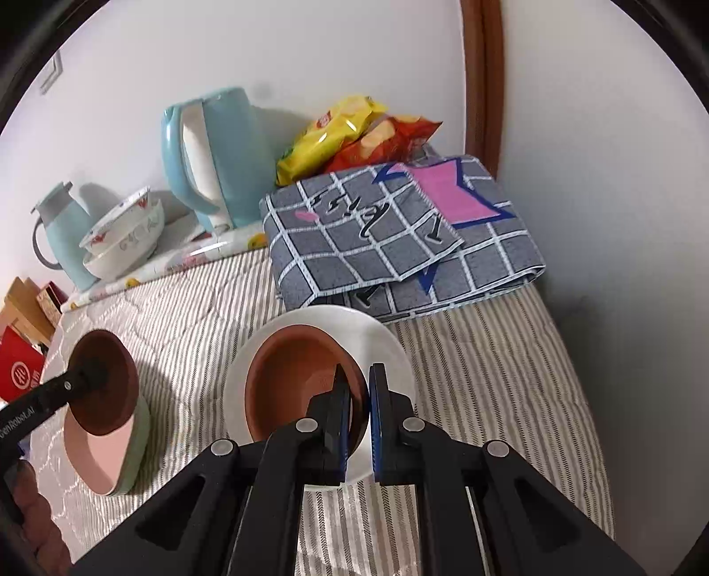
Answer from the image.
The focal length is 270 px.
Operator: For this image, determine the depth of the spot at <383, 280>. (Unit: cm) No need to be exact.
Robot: About 23 cm from the camera.
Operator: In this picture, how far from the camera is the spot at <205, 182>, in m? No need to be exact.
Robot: Depth: 0.28 m.
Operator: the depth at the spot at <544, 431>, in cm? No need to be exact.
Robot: Its depth is about 17 cm.
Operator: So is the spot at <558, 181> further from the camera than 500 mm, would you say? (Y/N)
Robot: N.
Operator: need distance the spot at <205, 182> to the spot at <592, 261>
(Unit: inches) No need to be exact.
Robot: Best guess: 20 in.
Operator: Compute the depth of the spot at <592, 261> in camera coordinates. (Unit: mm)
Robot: It's about 258 mm away.
